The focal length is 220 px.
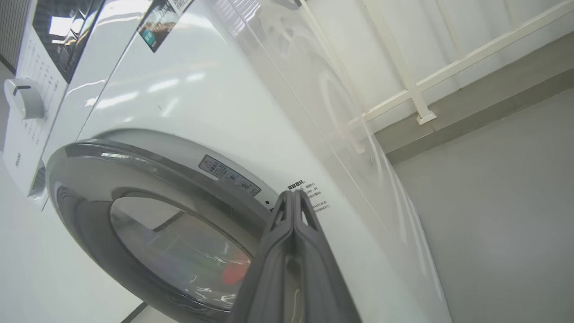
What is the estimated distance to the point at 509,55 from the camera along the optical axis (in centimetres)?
76.7

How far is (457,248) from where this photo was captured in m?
0.549

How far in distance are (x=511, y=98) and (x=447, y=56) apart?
0.906ft

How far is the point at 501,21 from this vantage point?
74.2 centimetres

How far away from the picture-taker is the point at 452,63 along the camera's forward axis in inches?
33.21

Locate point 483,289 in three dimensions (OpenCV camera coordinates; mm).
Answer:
(434, 286, 449)

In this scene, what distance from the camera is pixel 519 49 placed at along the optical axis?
0.751 meters

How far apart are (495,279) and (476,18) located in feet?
2.860

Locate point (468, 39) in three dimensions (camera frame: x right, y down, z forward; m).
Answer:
(0.701, -0.456, 0.797)

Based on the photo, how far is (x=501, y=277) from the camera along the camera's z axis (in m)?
0.447

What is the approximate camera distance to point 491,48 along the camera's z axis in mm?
782

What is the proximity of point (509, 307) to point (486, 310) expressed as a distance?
4.1cm

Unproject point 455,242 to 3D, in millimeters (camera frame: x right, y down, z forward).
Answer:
(455, 222, 564)

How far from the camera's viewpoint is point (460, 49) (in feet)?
2.680

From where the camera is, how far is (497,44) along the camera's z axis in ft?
2.543
